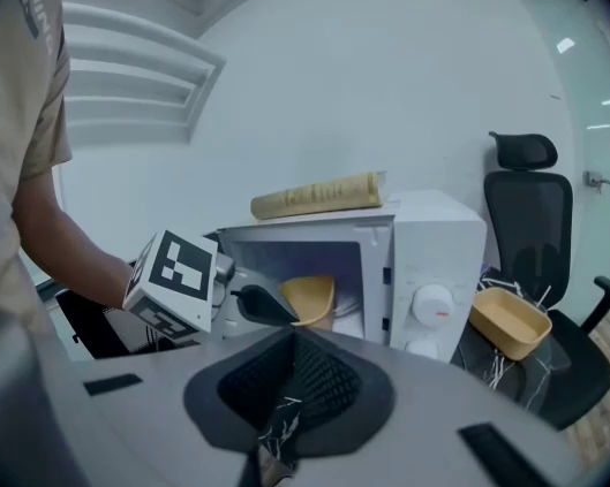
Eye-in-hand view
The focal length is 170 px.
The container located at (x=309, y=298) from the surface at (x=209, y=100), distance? Roughly 52.9 inches.
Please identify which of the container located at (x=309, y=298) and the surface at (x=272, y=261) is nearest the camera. The container located at (x=309, y=298).
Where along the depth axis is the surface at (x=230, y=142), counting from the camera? Roughly 35.1 inches.
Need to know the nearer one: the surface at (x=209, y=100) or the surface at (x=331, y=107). The surface at (x=331, y=107).
